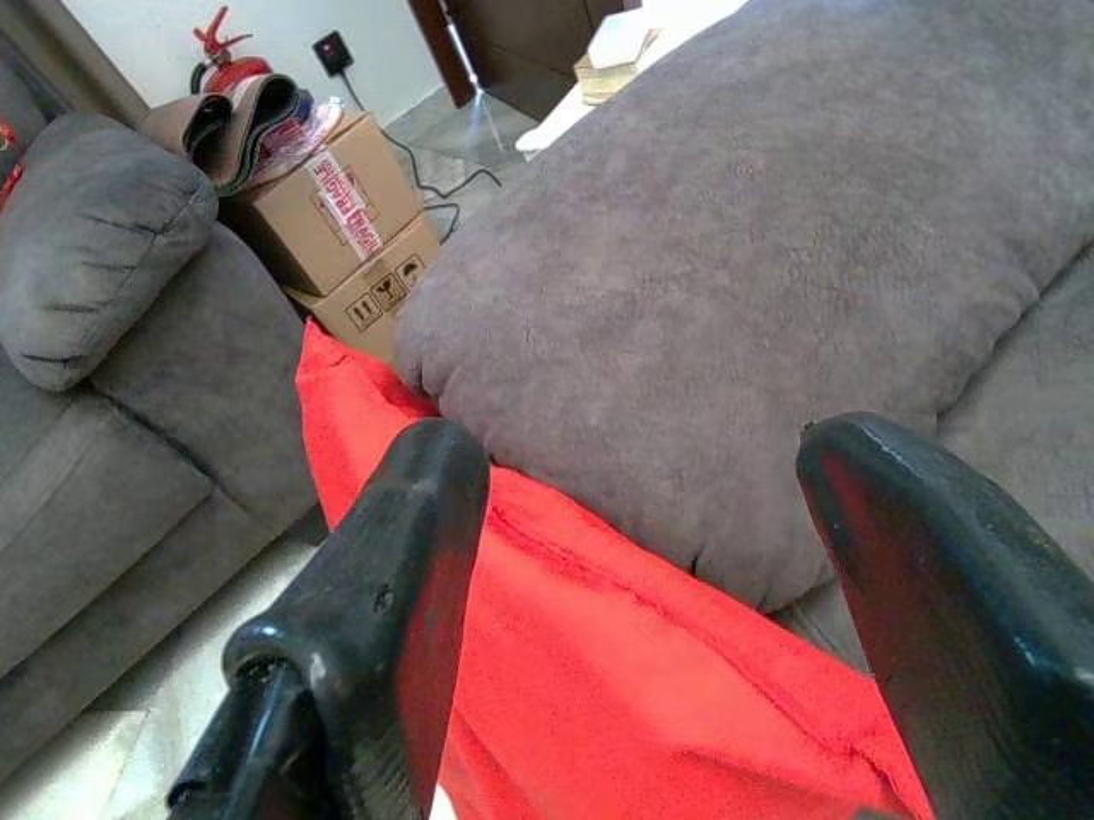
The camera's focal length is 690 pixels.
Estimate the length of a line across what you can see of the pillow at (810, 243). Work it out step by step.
Real size ≈ 24.6 cm
Edge pixels: (619, 96), (975, 370)
Size in pixels = sqrt((975 - 619)^2 + (370 - 96)^2) = 449 px
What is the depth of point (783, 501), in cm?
29.5
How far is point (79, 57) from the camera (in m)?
1.230
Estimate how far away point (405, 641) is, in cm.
6.2
